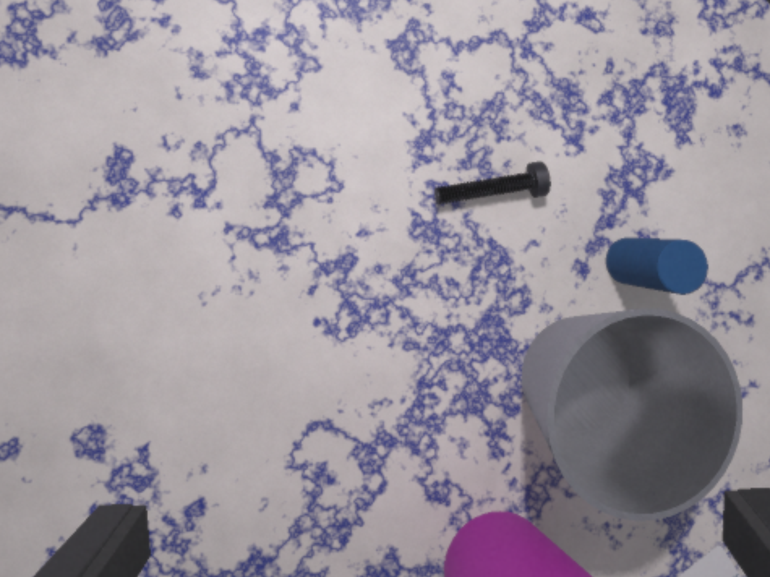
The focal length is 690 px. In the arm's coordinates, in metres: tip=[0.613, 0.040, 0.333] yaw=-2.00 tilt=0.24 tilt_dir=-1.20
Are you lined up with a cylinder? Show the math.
Cylinder: at (658, 264)
Going straight down, the gripper lands at: (351, 321)
Error right in the image ≈ 0.142 m
Error up in the image ≈ 0.029 m
Image right, in the arm's axes = (cos(yaw), sin(yaw)) = (cos(-2.00), sin(-2.00)) = (-0.416, -0.909)
Image up, in the arm's axes = (-sin(yaw), cos(yaw)) = (0.909, -0.416)
Move = error right × image right + error up × image up = 0.142 × (-0.416, -0.909) + 0.029 × (0.909, -0.416) = (-0.033, -0.141) m
Target = tip + move = (0.613, 0.040) + (-0.033, -0.141) = (0.580, -0.101) m
Length of the move = √((-0.033)² + (-0.141)²) = 0.145 m
Lined up (within 0.02 m)? 0.145 ≥ 0.02, so no
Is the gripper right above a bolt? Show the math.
Bolt: at (498, 185)
Going straight down, the gripper lands at: (351, 321)
Error right in the image ≈ 0.077 m
Error up in the image ≈ 0.069 m
Image right, in the arm's axes = (cos(yaw), sin(yaw)) = (cos(-2.00), sin(-2.00)) = (-0.416, -0.909)
Image up, in the arm's axes = (-sin(yaw), cos(yaw)) = (0.909, -0.416)
Move = error right × image right + error up × image up = 0.077 × (-0.416, -0.909) + 0.069 × (0.909, -0.416) = (0.031, -0.099) m
Target = tip + move = (0.613, 0.040) + (0.031, -0.099) = (0.644, -0.059) m
Length of the move = √(0.031² + (-0.099)²) = 0.104 m
Lined up (within 0.02 m)? 0.104 ≥ 0.02, so no
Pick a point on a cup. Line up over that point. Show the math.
Cup: at (634, 409)
Going straight down, the gripper lands at: (351, 321)
Error right in the image ≈ 0.149 m
Error up in the image ≈ -0.052 m
Image right, in the arm's axes = (cos(yaw), sin(yaw)) = (cos(-2.00), sin(-2.00)) = (-0.416, -0.909)
Image up, in the arm's axes = (-sin(yaw), cos(yaw)) = (0.909, -0.416)
Move = error right × image right + error up × image up = 0.149 × (-0.416, -0.909) + (-0.052) × (0.909, -0.416) = (-0.109, -0.114) m
Target = tip + move = (0.613, 0.040) + (-0.109, -0.114) = (0.504, -0.074) m
Length of the move = √((-0.109)² + (-0.114)²) = 0.158 m
Lined up already (within 0.02 m)? 0.158 ≥ 0.02, so no
